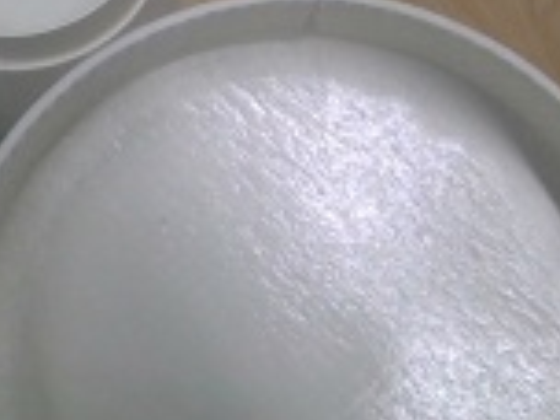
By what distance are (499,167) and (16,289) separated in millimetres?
51

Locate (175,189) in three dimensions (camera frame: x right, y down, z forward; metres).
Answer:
(-0.011, -0.002, 0.082)

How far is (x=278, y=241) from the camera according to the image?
81mm

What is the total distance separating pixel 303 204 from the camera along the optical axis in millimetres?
83

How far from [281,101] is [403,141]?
0.013 m

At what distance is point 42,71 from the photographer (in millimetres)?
170

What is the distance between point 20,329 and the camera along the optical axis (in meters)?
0.076

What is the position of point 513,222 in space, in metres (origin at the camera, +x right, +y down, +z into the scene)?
(0.024, 0.001, 0.084)

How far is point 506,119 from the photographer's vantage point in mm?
87

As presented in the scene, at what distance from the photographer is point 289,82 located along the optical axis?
0.085m

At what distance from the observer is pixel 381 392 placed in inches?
3.10

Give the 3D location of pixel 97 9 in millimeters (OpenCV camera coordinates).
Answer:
(-39, -43, 168)

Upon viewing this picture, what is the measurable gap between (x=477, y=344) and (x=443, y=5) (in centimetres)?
40.8

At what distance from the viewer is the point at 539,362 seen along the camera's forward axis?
81 mm

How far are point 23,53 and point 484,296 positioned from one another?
12.3 cm

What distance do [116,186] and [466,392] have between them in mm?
40

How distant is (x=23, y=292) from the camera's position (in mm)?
77
